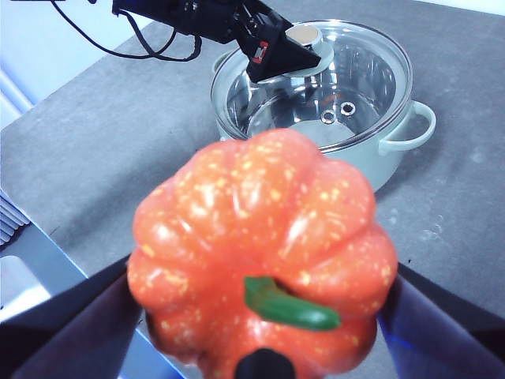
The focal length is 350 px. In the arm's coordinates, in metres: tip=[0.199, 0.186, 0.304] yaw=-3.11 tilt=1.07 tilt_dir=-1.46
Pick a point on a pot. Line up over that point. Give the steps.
Pot: at (351, 106)
Where the gripper would land: (258, 257)
Error right in the picture ~ 0.104 m
Error up in the picture ~ 0.354 m
Picture right, in the arm's axes = (cos(yaw), sin(yaw)) = (cos(-3.11), sin(-3.11)) = (-1.000, -0.032)
Picture up, in the arm's axes = (-sin(yaw), cos(yaw)) = (0.032, -1.000)
Move = error right * picture right + error up * picture up = 0.104 * (-1.000, -0.032) + 0.354 * (0.032, -1.000) = (-0.093, -0.357) m
Goal = tip + move = (0.199, 0.186) + (-0.093, -0.357) = (0.106, -0.171) m
Distance to move = sqrt((-0.093)**2 + (-0.357)**2) = 0.369 m
Lined up already (within 0.02 m)? 0.369 >= 0.02, so no
